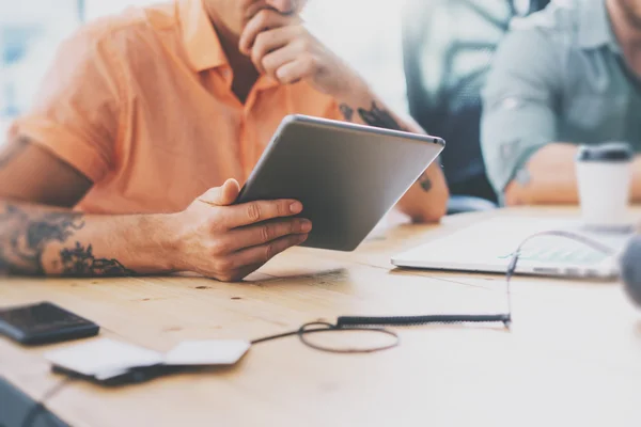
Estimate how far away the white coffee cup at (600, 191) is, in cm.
92.4
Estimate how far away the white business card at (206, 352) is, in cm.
41.8
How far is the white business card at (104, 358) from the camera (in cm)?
41.1
